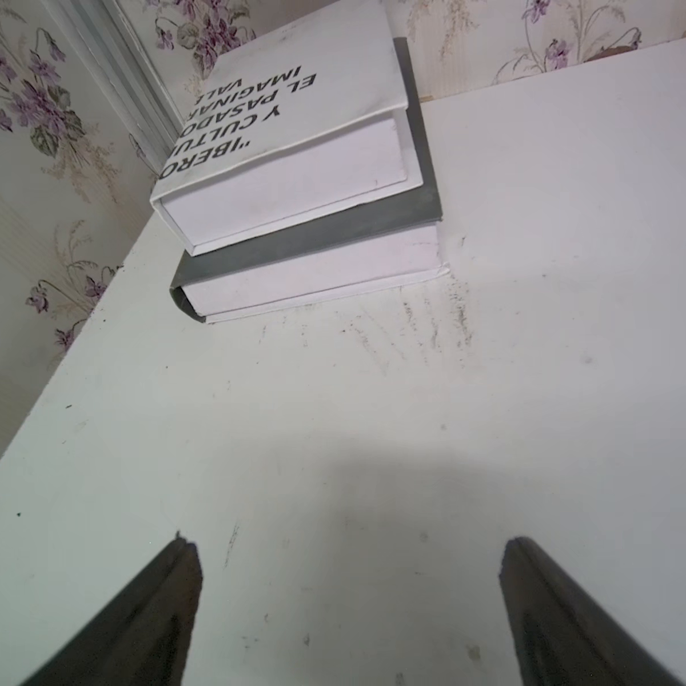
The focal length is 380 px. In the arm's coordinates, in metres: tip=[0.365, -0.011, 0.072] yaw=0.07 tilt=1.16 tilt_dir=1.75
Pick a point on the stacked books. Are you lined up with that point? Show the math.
Stacked books: at (297, 178)
Where the gripper would land if lowered straight down: (398, 595)
Offset right in the picture ≈ -0.031 m
Offset up in the picture ≈ 0.182 m
Picture right, in the arm's axes = (cos(yaw), sin(yaw)) = (cos(0.07), sin(0.07)) = (0.998, 0.070)
Picture up, in the arm's axes = (-sin(yaw), cos(yaw)) = (-0.070, 0.998)
Move = offset right × picture right + offset up × picture up = -0.031 × (0.998, 0.070) + 0.182 × (-0.070, 0.998) = (-0.044, 0.179) m
Target = tip + move = (0.365, -0.011) + (-0.044, 0.179) = (0.321, 0.168) m
Length of the move = √((-0.044)² + 0.179²) = 0.184 m
Lined up (within 0.02 m)? 0.184 ≥ 0.02, so no
